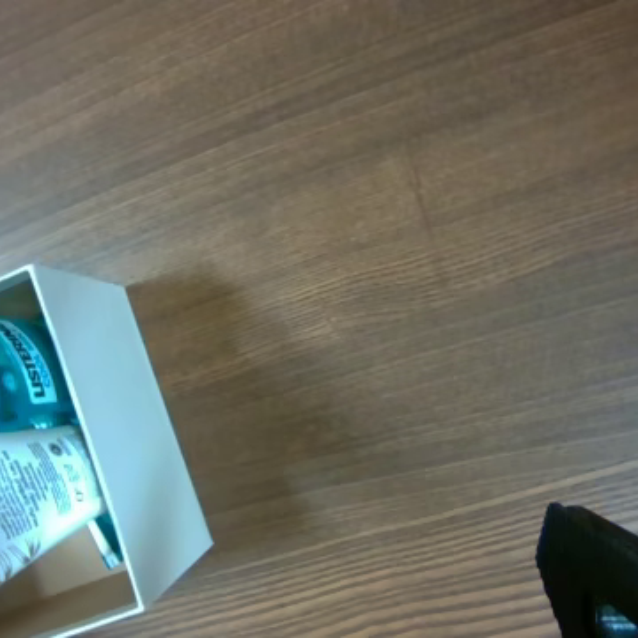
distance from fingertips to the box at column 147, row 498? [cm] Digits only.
24.1
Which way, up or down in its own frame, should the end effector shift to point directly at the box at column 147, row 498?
down
